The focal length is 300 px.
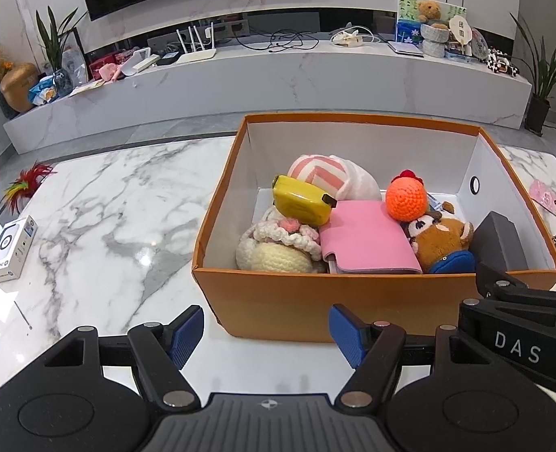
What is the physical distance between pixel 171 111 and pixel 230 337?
1.50 m

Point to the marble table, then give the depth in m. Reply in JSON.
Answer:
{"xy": [104, 219], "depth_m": 0.410}

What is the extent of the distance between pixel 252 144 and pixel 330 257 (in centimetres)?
18.2

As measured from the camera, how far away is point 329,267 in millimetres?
240

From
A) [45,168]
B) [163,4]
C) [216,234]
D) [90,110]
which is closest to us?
[216,234]

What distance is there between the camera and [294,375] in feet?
0.81

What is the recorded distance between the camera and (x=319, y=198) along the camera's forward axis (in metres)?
0.25

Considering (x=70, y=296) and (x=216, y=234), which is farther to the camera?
(x=70, y=296)

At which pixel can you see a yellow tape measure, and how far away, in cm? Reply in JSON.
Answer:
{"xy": [301, 205], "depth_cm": 25.6}

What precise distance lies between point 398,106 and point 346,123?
124.1 cm

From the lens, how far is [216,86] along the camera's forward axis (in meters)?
1.36

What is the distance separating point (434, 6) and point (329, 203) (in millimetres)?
1522

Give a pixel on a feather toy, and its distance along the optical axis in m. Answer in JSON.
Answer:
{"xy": [25, 184], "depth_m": 0.519}

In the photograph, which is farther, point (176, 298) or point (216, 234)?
point (176, 298)

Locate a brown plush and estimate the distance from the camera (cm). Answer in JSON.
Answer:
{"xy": [441, 237], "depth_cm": 23.3}

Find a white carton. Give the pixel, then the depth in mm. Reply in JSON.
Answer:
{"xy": [11, 249], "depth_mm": 347}

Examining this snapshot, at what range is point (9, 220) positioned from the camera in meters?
0.46

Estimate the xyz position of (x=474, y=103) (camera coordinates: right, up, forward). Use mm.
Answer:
(1029, 644, 1234)

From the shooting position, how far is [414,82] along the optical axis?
1234 millimetres

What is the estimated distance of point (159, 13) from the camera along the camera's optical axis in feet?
4.13

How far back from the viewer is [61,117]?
1.48 m

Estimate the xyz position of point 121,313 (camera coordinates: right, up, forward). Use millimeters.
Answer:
(-177, -98, 299)

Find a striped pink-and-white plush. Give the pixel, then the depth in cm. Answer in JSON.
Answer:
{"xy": [328, 172], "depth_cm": 29.1}
